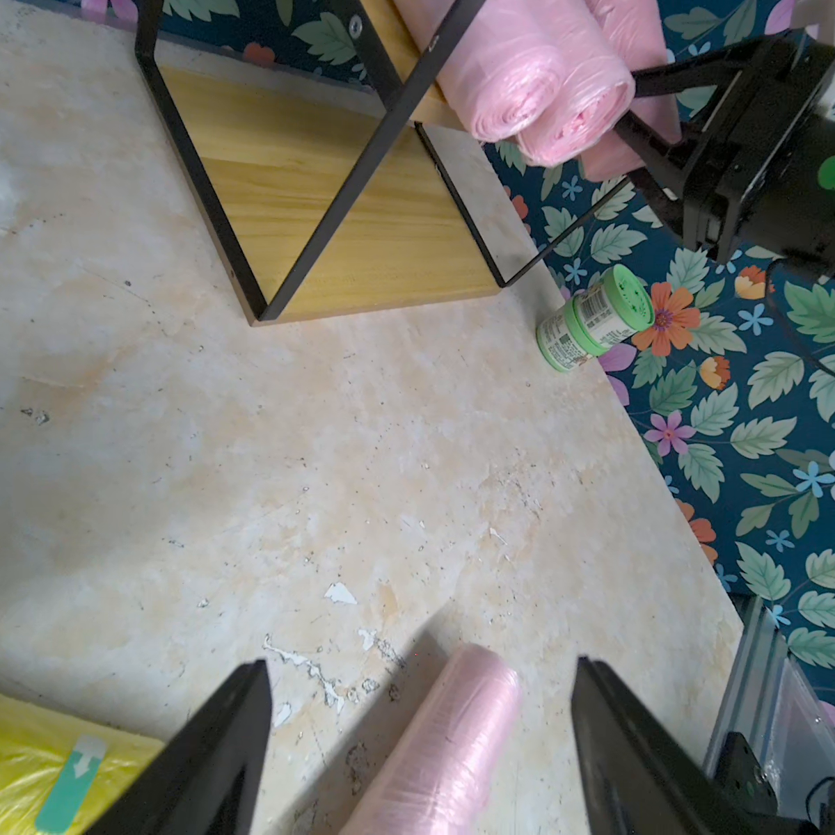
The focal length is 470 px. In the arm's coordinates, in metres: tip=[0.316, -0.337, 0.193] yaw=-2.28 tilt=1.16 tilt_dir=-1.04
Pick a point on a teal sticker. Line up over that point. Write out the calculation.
Teal sticker: at (60, 807)
Where the gripper would land: (204, 722)
Offset right in the image ≈ -0.049 m
Offset up in the image ≈ -0.025 m
Image right, in the arm's axes = (cos(yaw), sin(yaw)) = (cos(-2.28), sin(-2.28)) = (-0.651, -0.759)
Image up, in the arm's axes = (-sin(yaw), cos(yaw)) = (0.759, -0.651)
Move = offset right × image right + offset up × image up = -0.049 × (-0.651, -0.759) + (-0.025) × (0.759, -0.651) = (0.013, 0.053) m
New position = tip + move = (0.316, -0.337) + (0.013, 0.053) = (0.329, -0.284) m
Distance to move = √(0.013² + 0.053²) = 0.055 m
Lined up before the move (within 0.02 m)? 0.055 ≥ 0.02, so no
